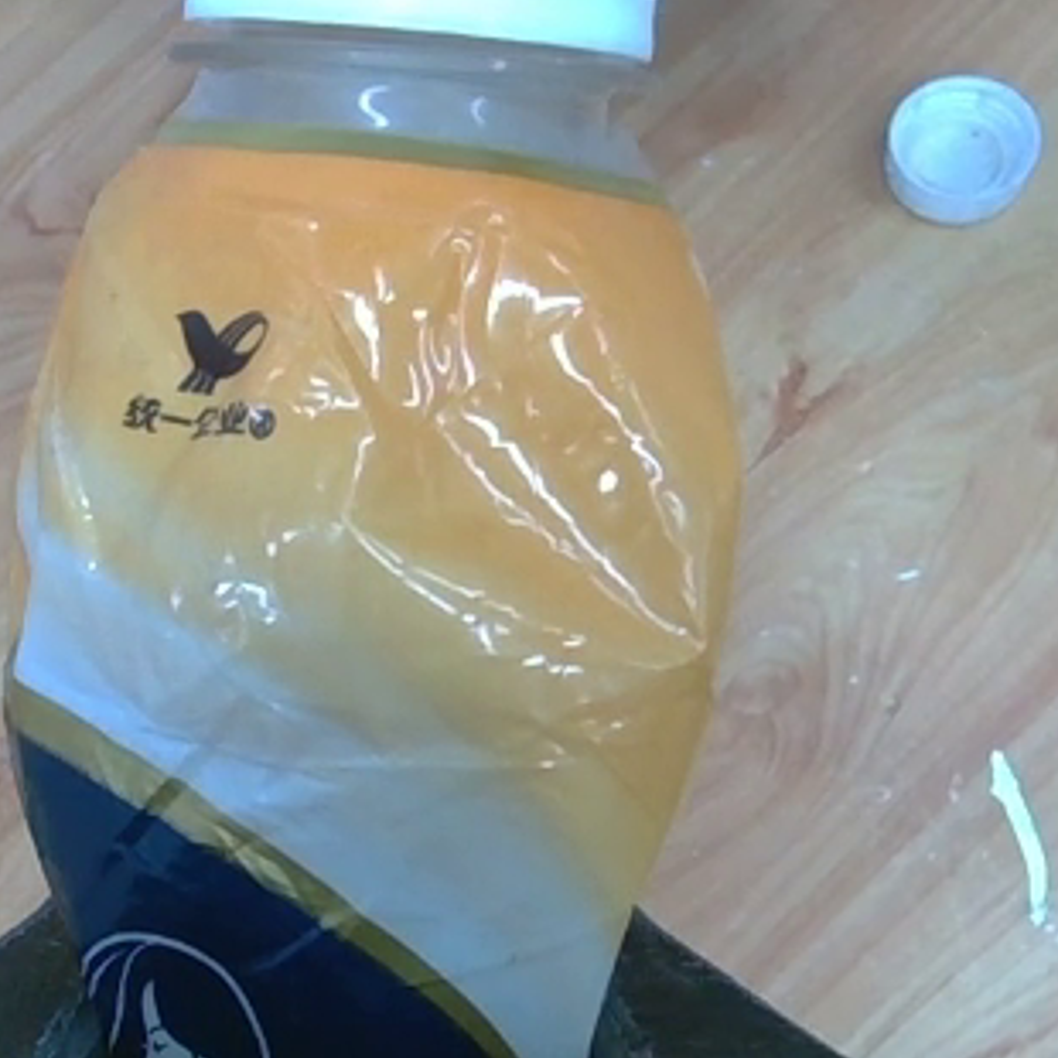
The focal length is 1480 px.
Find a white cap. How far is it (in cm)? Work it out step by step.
Pixel: (967, 127)
Edge pixels: (894, 116), (1026, 182)
Apparent size = √((1026 − 894)² + (182 − 116)²) = 148 px
Physical size ≈ 3.1 cm
Distance = focal length × physical size ÷ apparent size = 1480 × 3.1 ÷ 148 = 31.0 cm
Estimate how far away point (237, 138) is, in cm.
8.9
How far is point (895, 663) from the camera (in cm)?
29.6
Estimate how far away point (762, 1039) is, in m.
0.09
